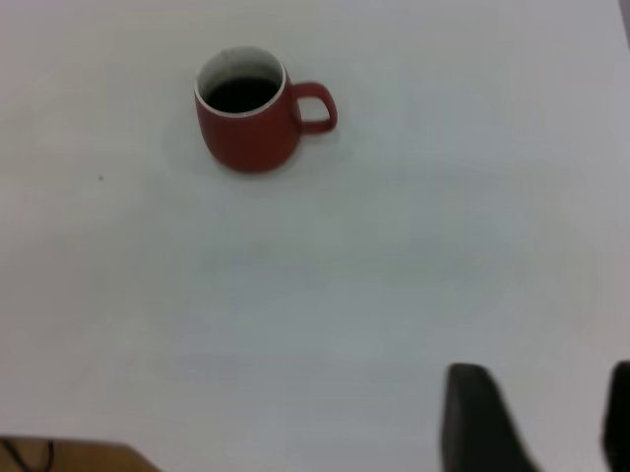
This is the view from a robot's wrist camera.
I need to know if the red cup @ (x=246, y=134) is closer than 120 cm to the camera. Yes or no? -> Yes.
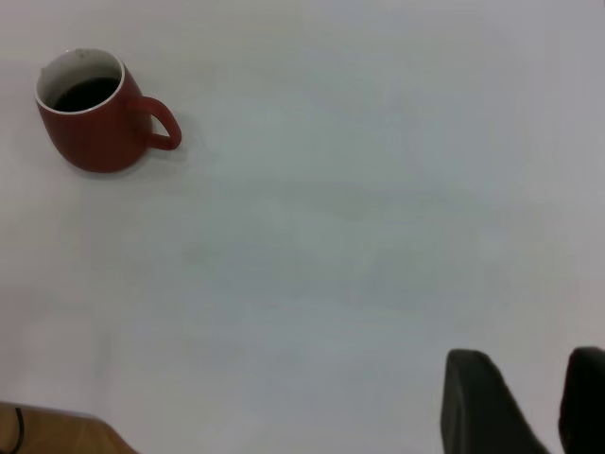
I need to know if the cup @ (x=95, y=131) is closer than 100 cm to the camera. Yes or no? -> Yes.
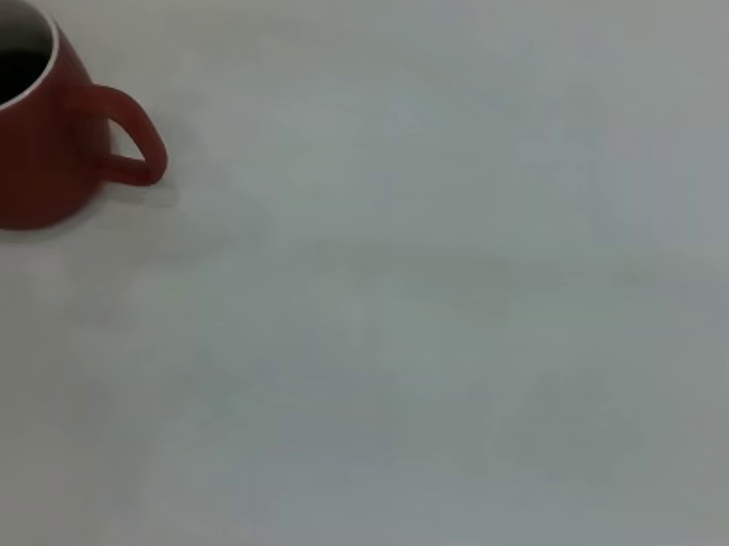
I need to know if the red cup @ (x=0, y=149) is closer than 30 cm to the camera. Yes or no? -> No.
